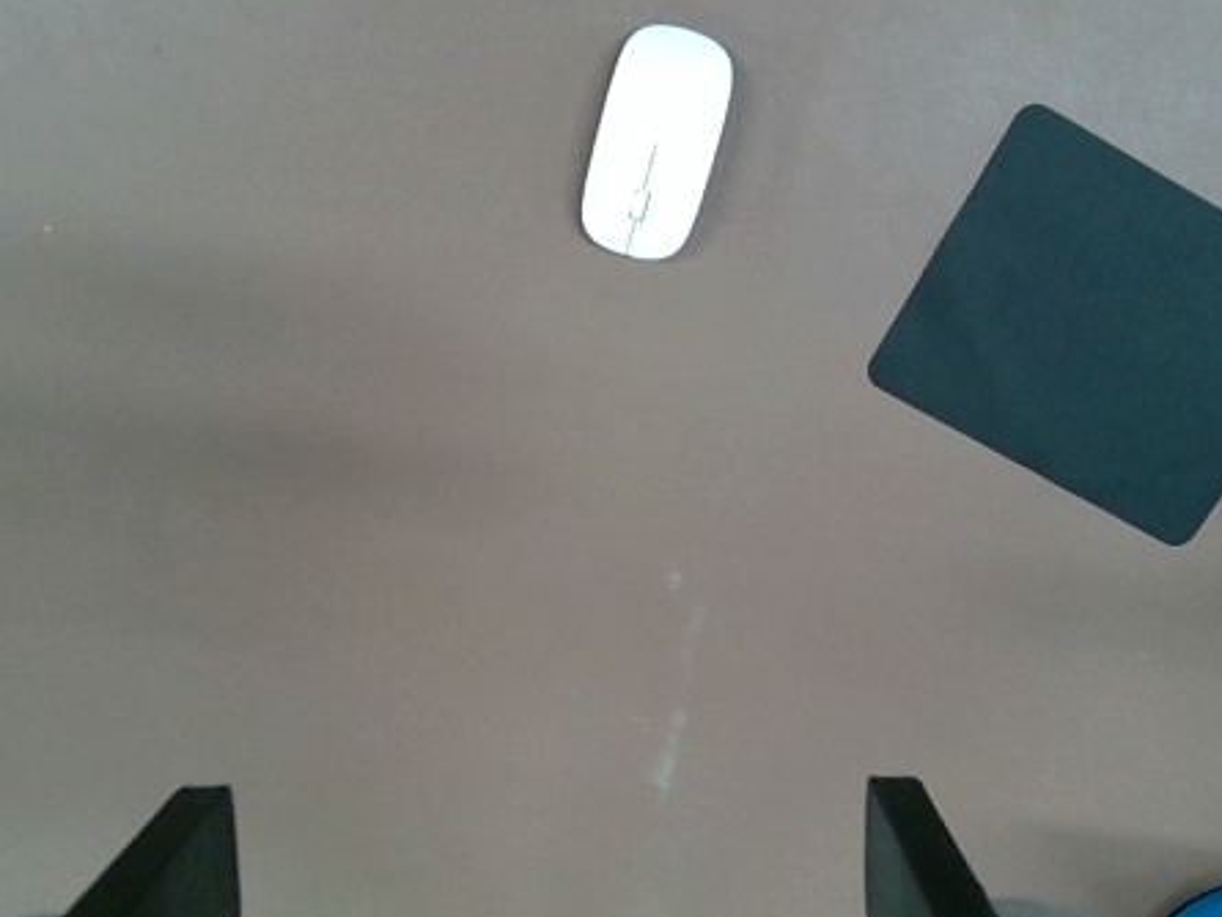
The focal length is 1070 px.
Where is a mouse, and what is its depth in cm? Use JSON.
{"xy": [660, 127], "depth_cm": 52.0}
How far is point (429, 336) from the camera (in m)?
0.560
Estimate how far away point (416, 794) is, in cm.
62.6
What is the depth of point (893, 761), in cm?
61.7
